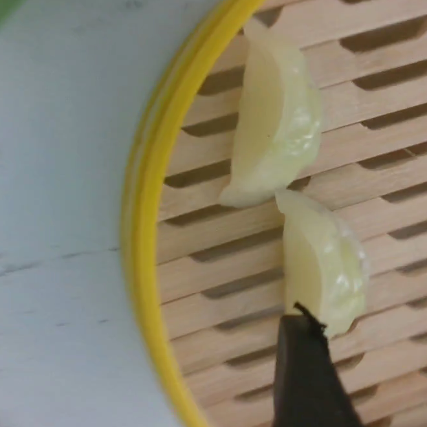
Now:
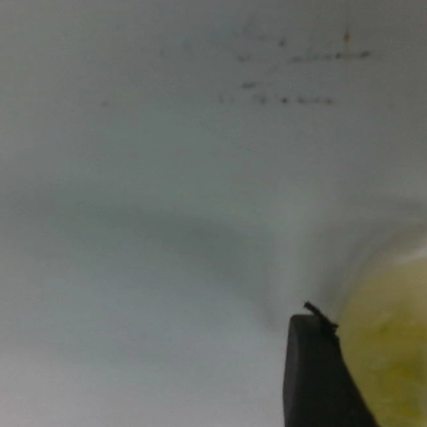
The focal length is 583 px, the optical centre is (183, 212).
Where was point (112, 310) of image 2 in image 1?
out of view
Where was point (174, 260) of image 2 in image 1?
out of view
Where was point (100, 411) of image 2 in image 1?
out of view
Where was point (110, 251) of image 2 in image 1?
out of view
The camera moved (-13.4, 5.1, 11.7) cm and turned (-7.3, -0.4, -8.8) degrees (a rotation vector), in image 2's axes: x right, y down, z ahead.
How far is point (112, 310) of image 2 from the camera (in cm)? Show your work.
Match in image 1: out of view, so can't triangulate
Depth ≈ 12.9 cm
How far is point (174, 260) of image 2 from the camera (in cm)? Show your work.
Match in image 1: out of view, so can't triangulate
Depth ≈ 12.7 cm
